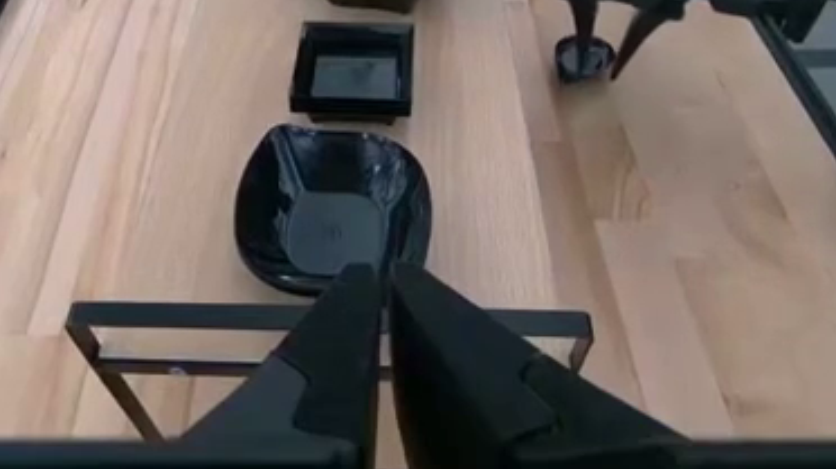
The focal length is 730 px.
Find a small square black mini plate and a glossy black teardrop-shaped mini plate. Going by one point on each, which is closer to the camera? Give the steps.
Small square black mini plate: at (351, 86), depth ~ 37.6 cm
Glossy black teardrop-shaped mini plate: at (331, 200), depth ~ 32.2 cm
Depths: 32.2 < 37.6
Closer to the camera: glossy black teardrop-shaped mini plate
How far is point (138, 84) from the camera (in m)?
0.646
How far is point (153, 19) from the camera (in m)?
0.710
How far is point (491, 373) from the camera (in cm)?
7.1
